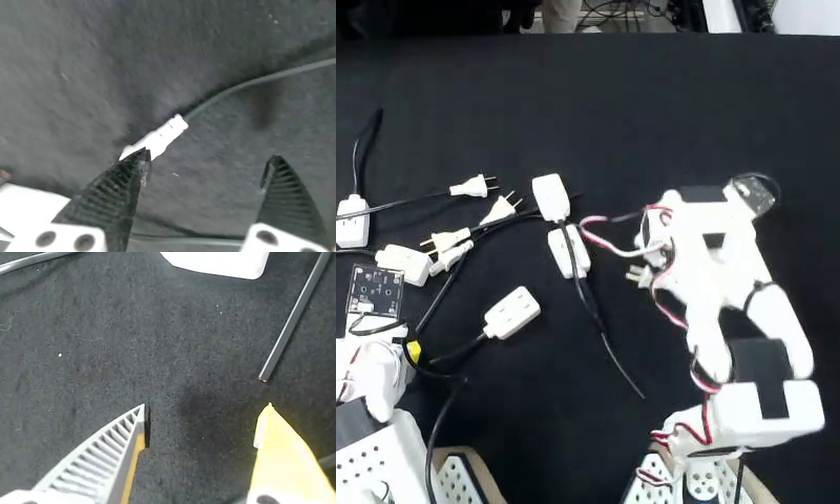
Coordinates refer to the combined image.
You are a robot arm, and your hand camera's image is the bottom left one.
| greater camera distance (the spot at <98, 279>, the spot at <313, 378>) | The spot at <98, 279> |
| extra depth of the spot at <7, 257> over the spot at <226, 417> | 5.0 centimeters |
| point-to-point distance the spot at <7, 257>–the spot at <313, 378> | 19.9 centimeters |
